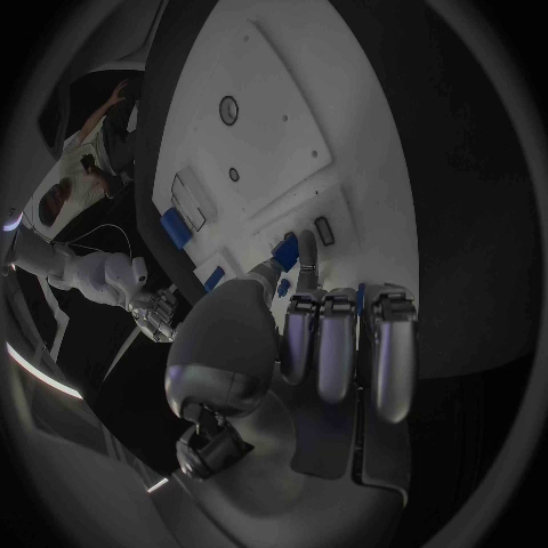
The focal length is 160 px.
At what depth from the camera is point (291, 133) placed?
0.320 ft

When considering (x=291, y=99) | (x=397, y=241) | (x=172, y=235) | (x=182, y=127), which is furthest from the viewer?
(x=172, y=235)

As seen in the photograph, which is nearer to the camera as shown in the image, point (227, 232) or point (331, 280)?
point (331, 280)

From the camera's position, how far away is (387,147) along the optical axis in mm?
78

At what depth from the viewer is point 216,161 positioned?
5.63 inches

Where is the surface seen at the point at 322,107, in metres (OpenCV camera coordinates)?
(0.033, -0.096, 0.084)

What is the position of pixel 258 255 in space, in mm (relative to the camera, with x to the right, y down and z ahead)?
(-22, -20, 197)

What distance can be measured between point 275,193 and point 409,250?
129mm

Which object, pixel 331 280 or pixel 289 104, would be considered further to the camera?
pixel 331 280

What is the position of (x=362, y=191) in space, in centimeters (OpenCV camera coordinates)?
(6.8, -5.2, 10.5)

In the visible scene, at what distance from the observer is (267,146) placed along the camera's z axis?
0.112 metres

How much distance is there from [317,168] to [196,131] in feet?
0.451

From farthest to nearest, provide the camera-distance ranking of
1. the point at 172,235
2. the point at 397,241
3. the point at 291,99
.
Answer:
1. the point at 172,235
2. the point at 397,241
3. the point at 291,99

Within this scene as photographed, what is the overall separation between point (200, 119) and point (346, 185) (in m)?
0.154

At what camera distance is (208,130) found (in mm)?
125

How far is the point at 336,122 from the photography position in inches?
3.38

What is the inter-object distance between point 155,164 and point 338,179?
0.996 feet

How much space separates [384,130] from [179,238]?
0.296m

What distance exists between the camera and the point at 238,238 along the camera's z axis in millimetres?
208

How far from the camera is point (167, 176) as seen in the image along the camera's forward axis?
204 mm

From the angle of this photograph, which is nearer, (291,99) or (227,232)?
(291,99)

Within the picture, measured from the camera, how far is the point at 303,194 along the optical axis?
0.132m

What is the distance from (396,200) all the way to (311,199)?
2.84 inches
